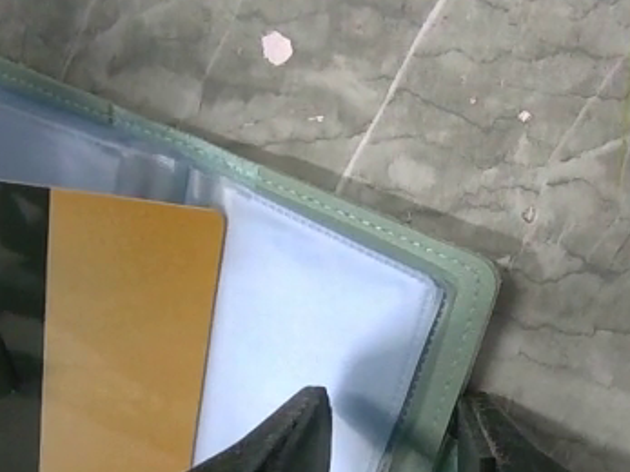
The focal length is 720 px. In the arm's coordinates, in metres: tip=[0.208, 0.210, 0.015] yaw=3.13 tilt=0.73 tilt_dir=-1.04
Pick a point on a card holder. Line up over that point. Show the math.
Card holder: pixel (344, 302)
Where the gripper would land: (406, 395)
Offset right in the image: about -0.015 m
Offset up in the image: about 0.018 m
Image right, in the arm's axes = (cos(yaw), sin(yaw)) = (cos(3.13), sin(3.13)) = (-1.000, 0.012)
Image up, in the arm's axes = (-sin(yaw), cos(yaw)) = (-0.012, -1.000)
Move = offset right * image right + offset up * image up = -0.015 * (-1.000, 0.012) + 0.018 * (-0.012, -1.000) = (0.015, -0.018) m
Target = tip + move = (0.208, 0.210) + (0.015, -0.018) = (0.223, 0.192) m
Distance to move = sqrt(0.015^2 + (-0.018)^2) = 0.023 m
Already lined up (within 0.02 m)? 0.023 >= 0.02, so no
